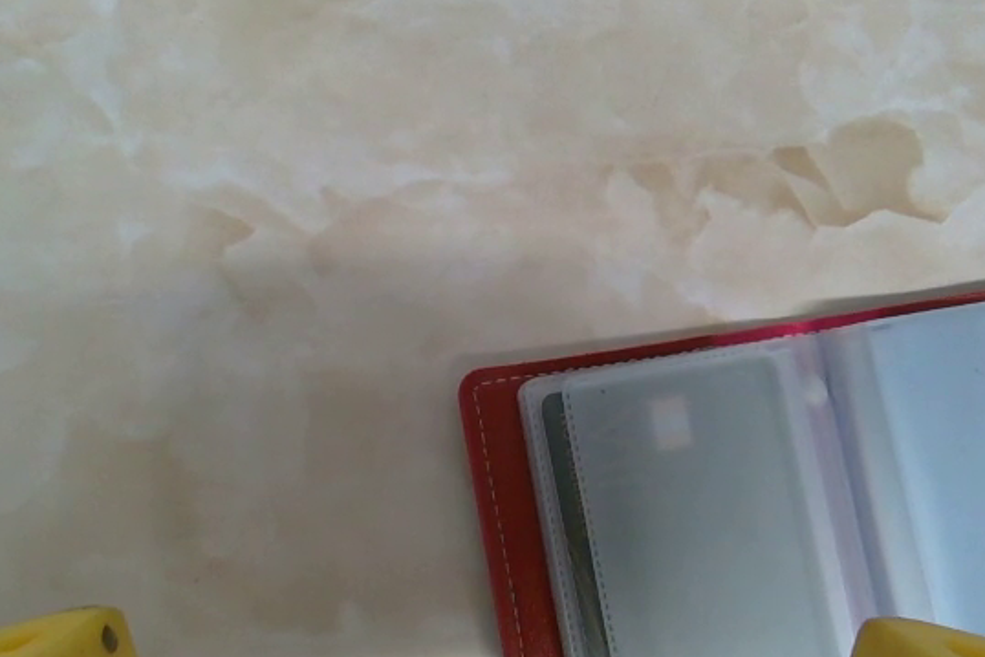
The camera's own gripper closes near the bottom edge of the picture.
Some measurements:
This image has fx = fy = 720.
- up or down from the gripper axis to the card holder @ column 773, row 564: Down
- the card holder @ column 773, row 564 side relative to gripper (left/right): Right
